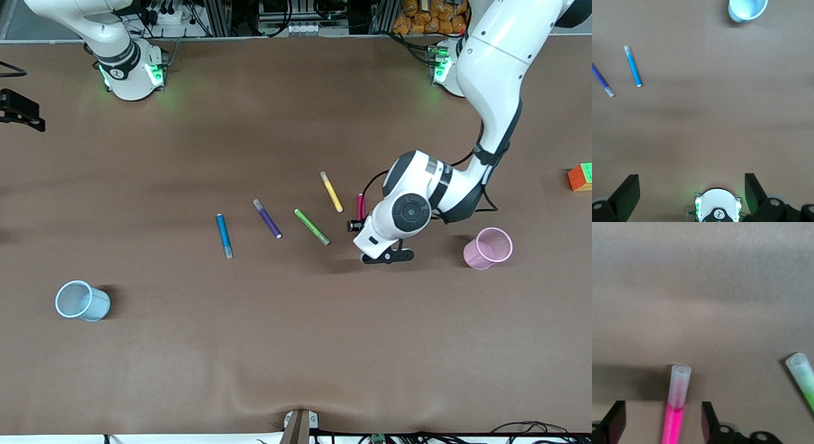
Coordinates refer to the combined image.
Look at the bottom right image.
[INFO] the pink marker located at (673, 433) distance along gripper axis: 1.4 cm
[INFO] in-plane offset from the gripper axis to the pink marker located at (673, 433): right 0.8 cm and down 2.2 cm
